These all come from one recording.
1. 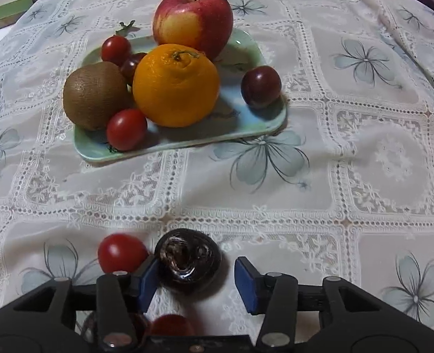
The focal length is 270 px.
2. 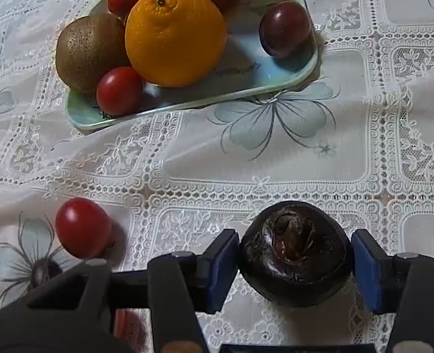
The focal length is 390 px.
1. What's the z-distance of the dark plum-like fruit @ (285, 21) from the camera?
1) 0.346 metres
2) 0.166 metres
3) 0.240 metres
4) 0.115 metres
3) 0.240 metres
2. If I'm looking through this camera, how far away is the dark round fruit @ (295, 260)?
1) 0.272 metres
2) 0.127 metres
2) 0.127 metres
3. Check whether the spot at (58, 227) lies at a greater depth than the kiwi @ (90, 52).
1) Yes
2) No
2) No
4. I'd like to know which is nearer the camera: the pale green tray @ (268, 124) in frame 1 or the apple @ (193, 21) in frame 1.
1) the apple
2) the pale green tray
1) the apple
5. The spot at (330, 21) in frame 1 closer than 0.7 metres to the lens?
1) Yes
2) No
1) Yes
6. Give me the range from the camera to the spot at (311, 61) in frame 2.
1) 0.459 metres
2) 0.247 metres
2) 0.247 metres
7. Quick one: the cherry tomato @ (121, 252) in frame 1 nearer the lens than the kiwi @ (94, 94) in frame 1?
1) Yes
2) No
1) Yes
